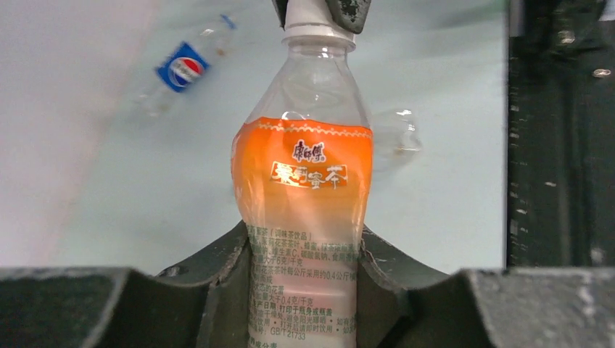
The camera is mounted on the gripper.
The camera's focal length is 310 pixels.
From where the picture was taken, the spot at pixel <516, 103> is about 34 cm away.
Measured from the camera, the spot at pixel <259, 74> sits behind the spot at pixel <399, 69> by 10 cm.
The estimated depth of the spot at pixel <560, 143> from the camera is 31 cm.
Going straight from the spot at pixel <259, 74> to the spot at pixel <27, 167> covers 44 cm.
